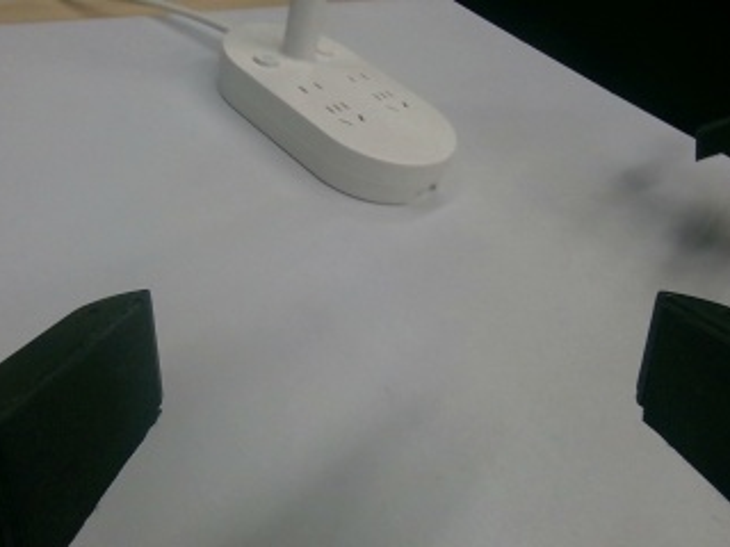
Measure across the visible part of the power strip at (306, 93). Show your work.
Real size ≈ 17.1 cm
Edge pixels: (225, 36), (436, 184)
Apparent size = √((436 − 225)² + (184 − 36)²) = 258 px
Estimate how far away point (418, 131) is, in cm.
30.8
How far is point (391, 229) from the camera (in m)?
0.28
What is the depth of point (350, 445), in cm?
18.9
